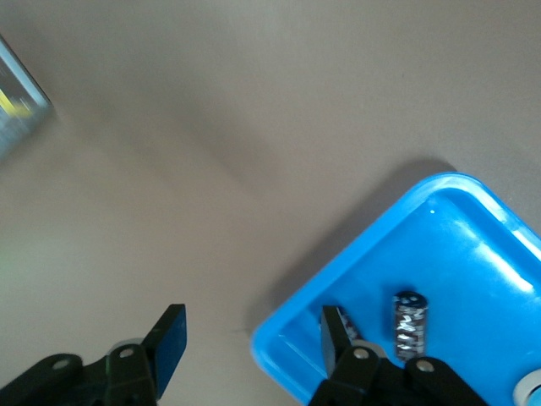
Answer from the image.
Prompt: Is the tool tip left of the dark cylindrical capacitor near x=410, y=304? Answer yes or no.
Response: Yes.

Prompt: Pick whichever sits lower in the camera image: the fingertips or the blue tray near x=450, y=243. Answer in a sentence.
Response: The fingertips are lower in the camera image.

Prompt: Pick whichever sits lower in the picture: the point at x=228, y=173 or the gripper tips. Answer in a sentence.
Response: The gripper tips are lower in the picture.

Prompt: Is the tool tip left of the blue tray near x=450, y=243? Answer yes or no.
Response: Yes.

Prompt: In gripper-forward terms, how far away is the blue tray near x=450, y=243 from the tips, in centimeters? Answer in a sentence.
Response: Counting only the direction the gripper points, the blue tray near x=450, y=243 is ahead of the jaw tips by 13.0 centimeters.

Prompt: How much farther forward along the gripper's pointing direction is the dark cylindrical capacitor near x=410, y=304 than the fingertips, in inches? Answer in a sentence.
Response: Along the gripper's pointing direction, the dark cylindrical capacitor near x=410, y=304 lies ahead of the fingertips by 4.9 inches.

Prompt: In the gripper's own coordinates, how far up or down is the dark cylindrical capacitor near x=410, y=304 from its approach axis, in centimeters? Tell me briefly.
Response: The gripper should go 3.6 centimeters down.

